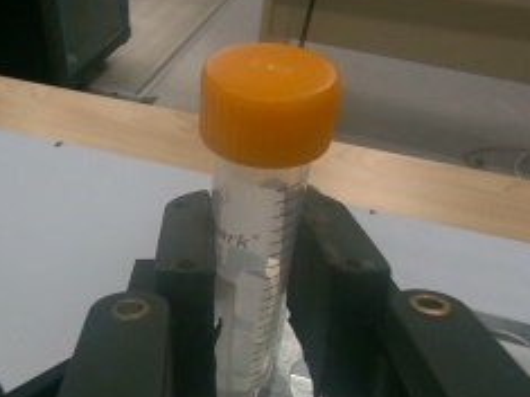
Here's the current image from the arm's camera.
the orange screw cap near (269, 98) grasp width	18 mm
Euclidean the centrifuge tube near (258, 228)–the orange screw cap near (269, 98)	22 mm
